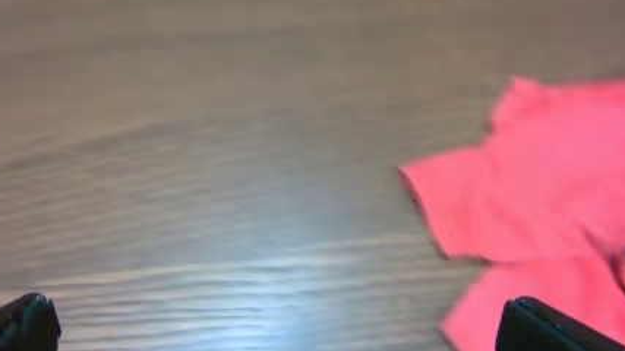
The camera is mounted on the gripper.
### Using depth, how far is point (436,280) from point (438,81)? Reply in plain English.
Straight line: 17.2 cm.

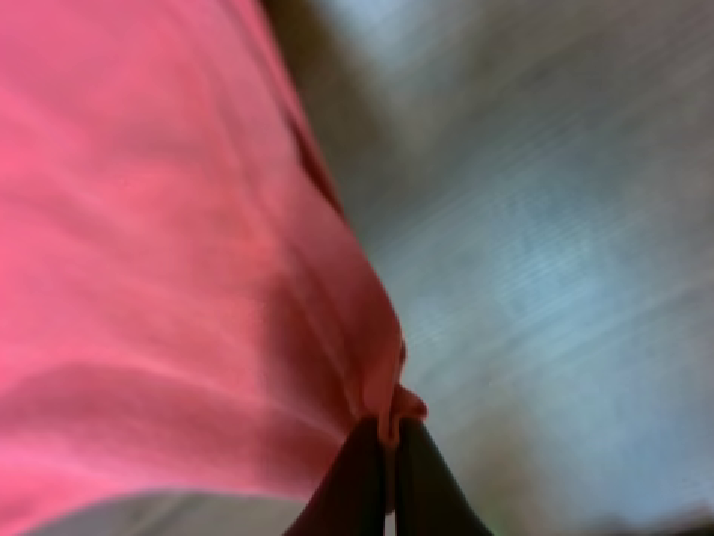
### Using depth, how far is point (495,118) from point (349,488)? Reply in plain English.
Straight line: 15.0 cm.

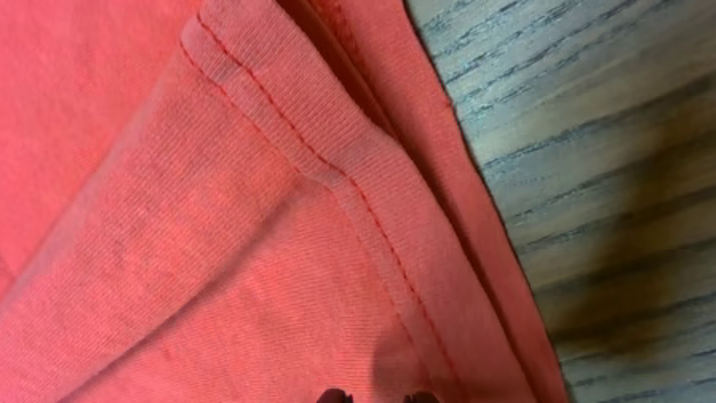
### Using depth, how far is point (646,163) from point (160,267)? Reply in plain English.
Straight line: 10.1 cm.

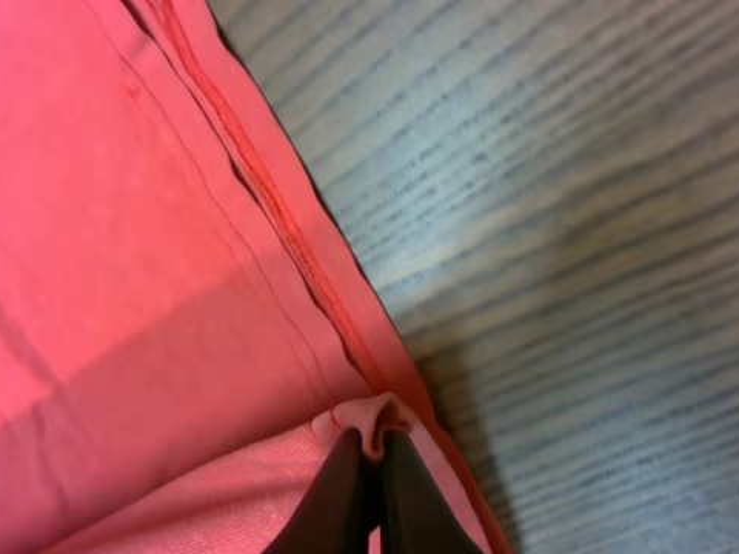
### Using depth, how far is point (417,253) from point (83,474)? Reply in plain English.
Straight line: 17.6 cm.

